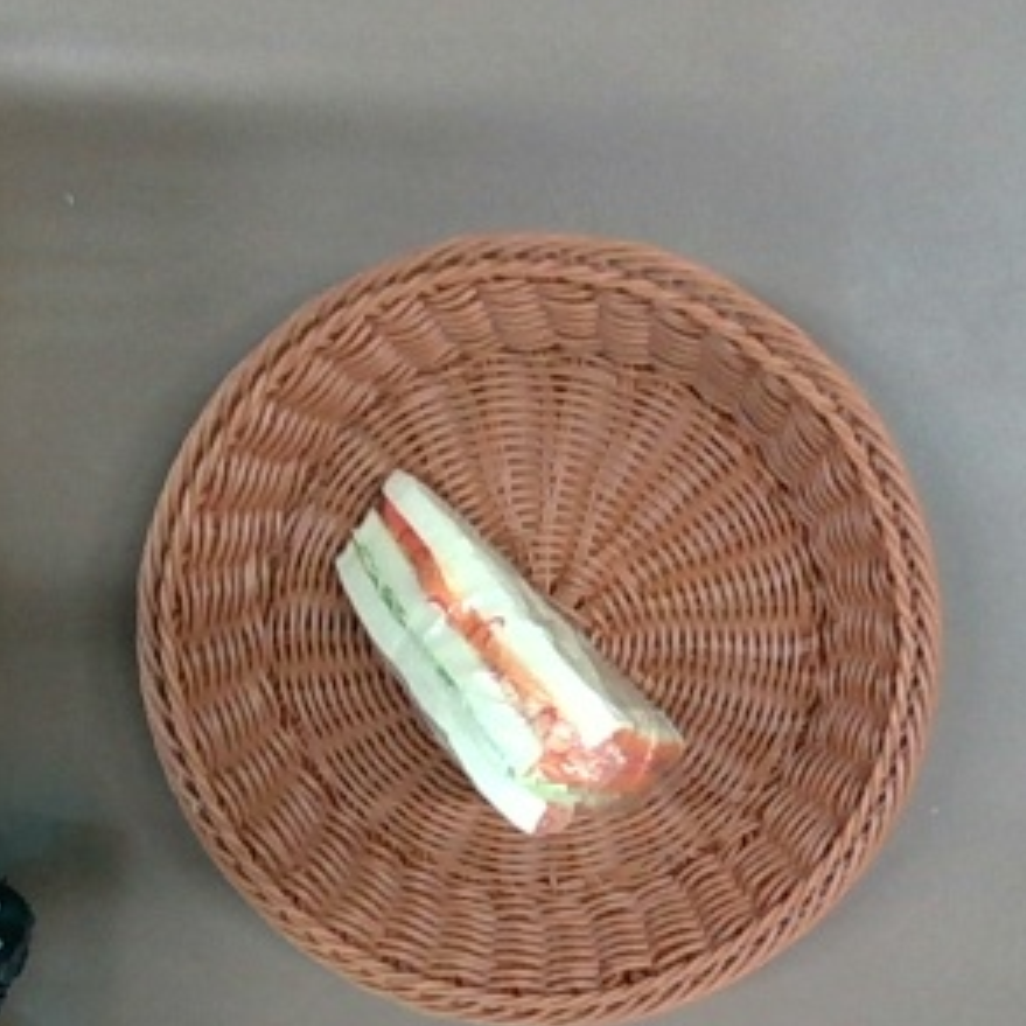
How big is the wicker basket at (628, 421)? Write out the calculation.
True size ≈ 29.0 cm
Edge pixels: (141, 633), (936, 633)
Size in the image = 936 - 141 = 795 px
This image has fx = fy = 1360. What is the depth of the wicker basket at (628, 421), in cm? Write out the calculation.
Distance = focal length × true size / size in the image = 1360 × 29.0 / 795 = 49.6 cm
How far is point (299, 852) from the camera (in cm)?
53.4
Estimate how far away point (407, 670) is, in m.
0.478
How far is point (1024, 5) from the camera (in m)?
0.505
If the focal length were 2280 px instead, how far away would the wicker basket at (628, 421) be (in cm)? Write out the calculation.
Distance = focal length × true size / size in the image = 2280 × 29.0 / 795 = 83.2 cm
